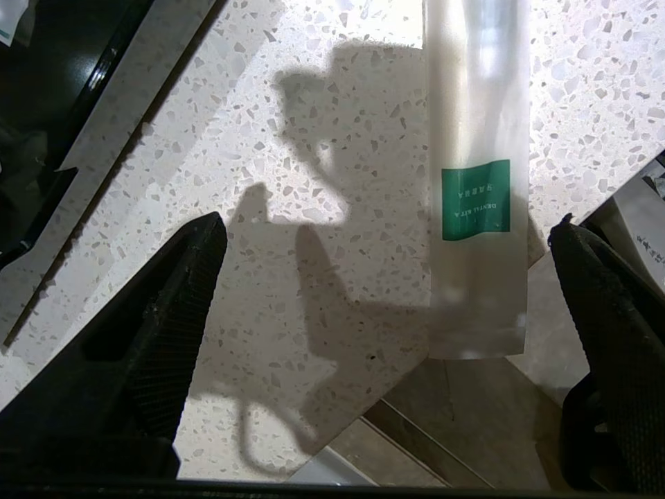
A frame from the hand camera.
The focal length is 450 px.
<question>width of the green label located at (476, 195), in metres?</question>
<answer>0.027</answer>
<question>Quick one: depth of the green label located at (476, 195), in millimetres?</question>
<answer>169</answer>
